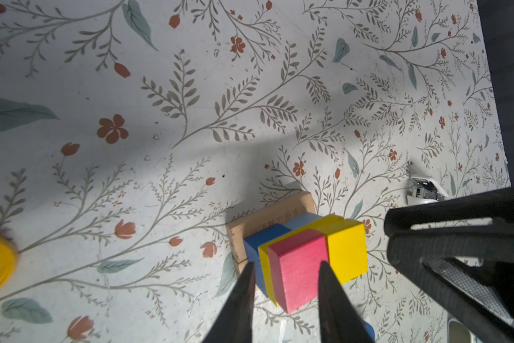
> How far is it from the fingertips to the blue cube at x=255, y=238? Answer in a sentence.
Measured from the fingertips, the blue cube at x=255, y=238 is 7.2 cm away.
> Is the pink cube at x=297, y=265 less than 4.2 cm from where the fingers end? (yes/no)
Yes.
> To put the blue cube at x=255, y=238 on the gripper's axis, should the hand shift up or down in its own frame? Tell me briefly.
Go down.
